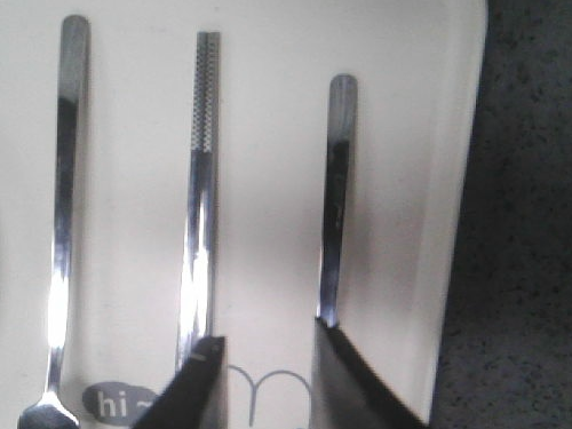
**Guess how far pixel (153, 262) is from the lens.**
about 207 mm

**How far does pixel (164, 246) lie from the point of view of this shot?**
about 206 mm

**Is the camera more than 100 mm away from pixel (192, 132)?**
yes

**So is pixel (441, 18) further from the camera than 150 mm, would you say?**
yes

